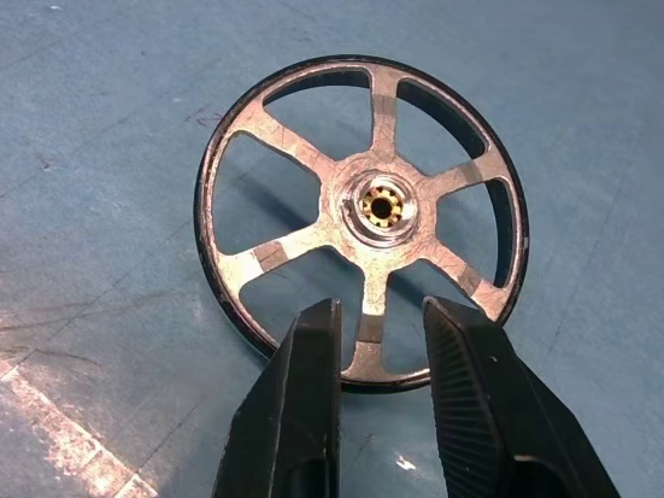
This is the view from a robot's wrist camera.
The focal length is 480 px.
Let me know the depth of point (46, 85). Roughly 15.7 cm from the viewpoint.
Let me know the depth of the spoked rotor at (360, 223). Roughly 11.4 cm from the viewpoint.
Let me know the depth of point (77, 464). Roughly 11.1 cm from the viewpoint.
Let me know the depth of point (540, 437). Roughly 6.2 cm from the viewpoint.
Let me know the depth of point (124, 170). Roughly 15.1 cm from the viewpoint.
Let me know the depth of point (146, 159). Roughly 15.5 cm from the viewpoint.
